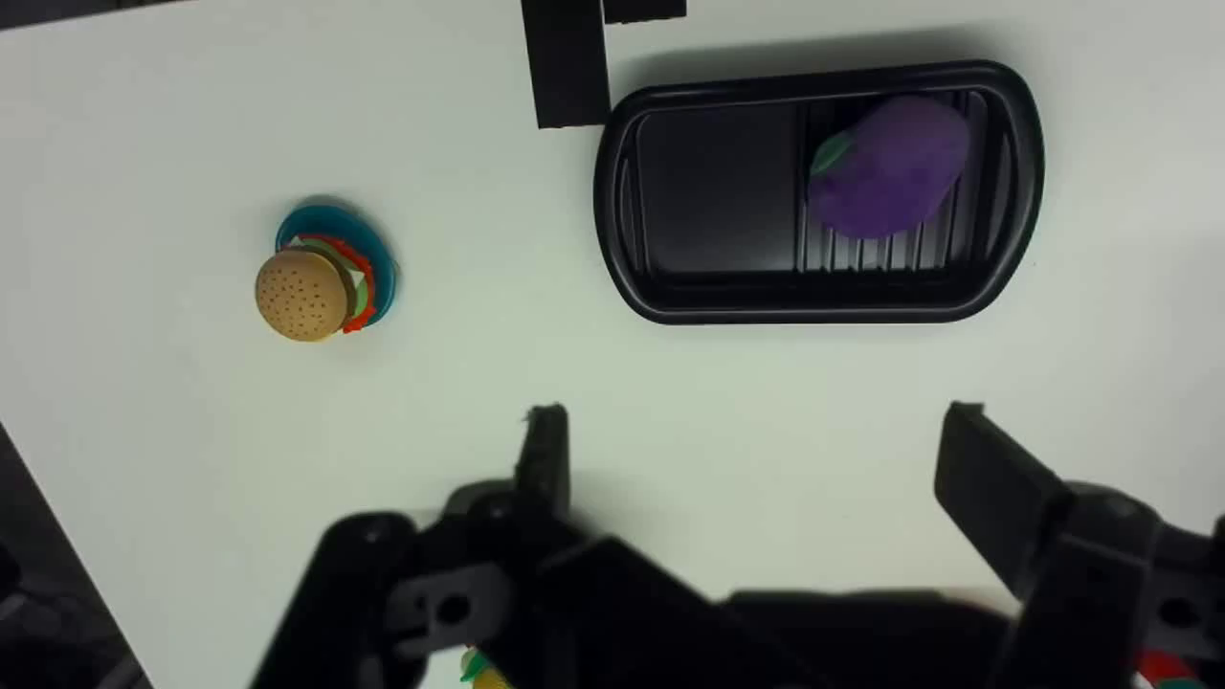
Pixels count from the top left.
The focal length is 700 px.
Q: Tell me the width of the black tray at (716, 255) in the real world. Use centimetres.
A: 15.4 centimetres
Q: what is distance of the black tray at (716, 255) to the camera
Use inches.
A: 19.1 inches
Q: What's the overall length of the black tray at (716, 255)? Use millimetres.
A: 259 millimetres
